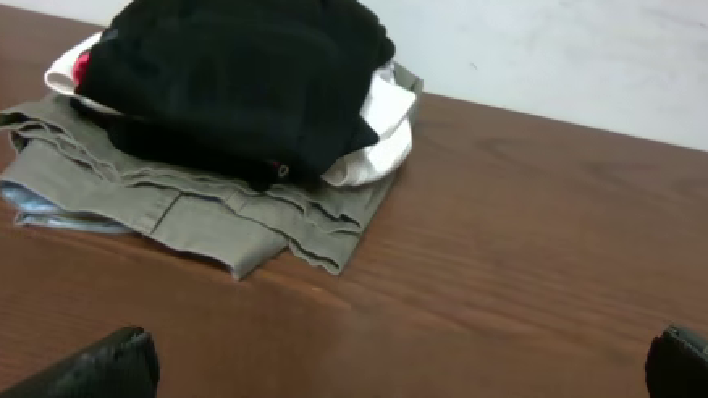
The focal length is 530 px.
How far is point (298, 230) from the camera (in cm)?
33.8
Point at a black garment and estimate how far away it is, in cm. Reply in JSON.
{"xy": [238, 55], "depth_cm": 34.9}
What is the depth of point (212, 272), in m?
0.32
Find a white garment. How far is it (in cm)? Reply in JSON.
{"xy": [367, 165], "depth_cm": 37.6}
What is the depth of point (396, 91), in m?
0.40
